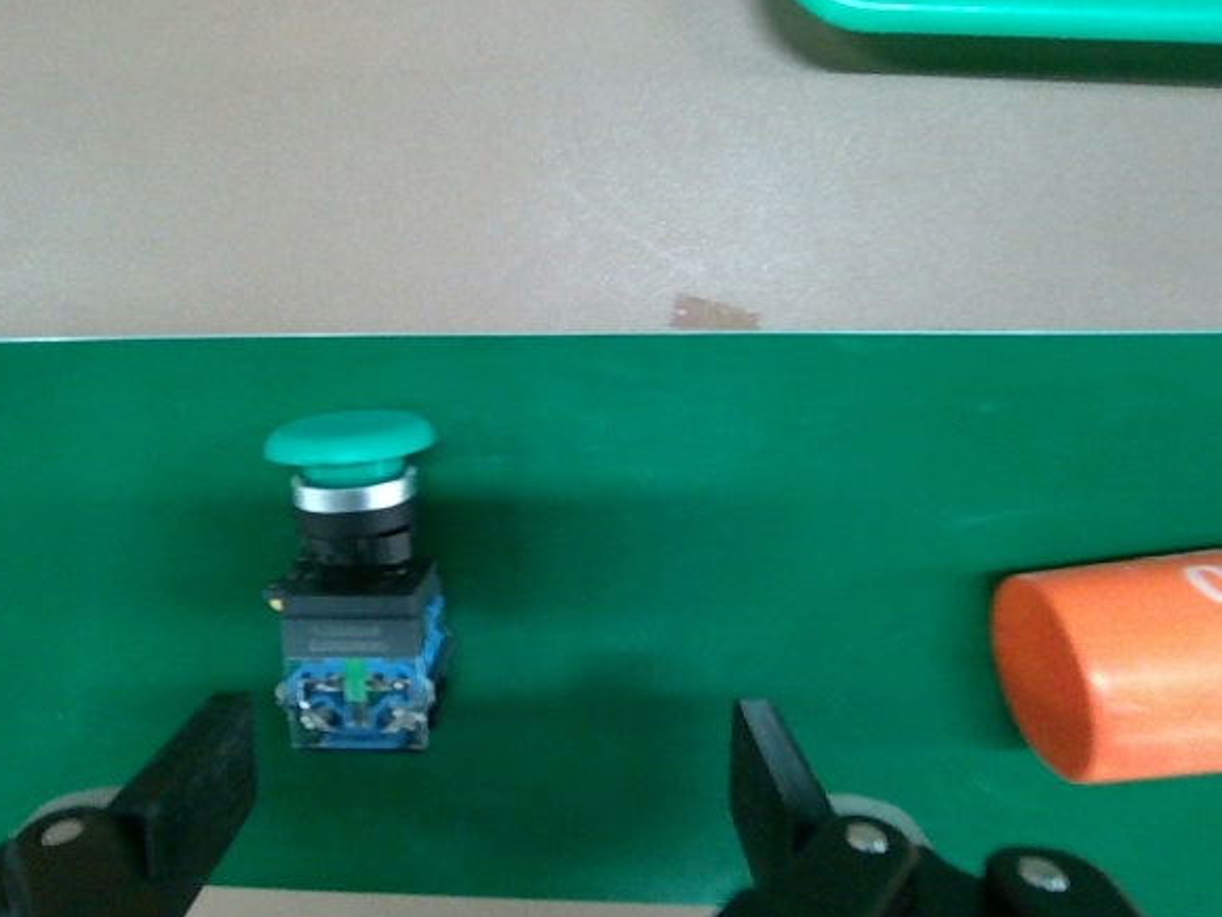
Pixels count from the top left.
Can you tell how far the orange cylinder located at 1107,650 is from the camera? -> Roughly 17.1 cm from the viewpoint.
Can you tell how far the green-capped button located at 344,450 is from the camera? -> Roughly 18.4 cm from the viewpoint.
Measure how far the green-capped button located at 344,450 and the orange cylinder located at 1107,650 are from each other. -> Looks like 17.1 cm.
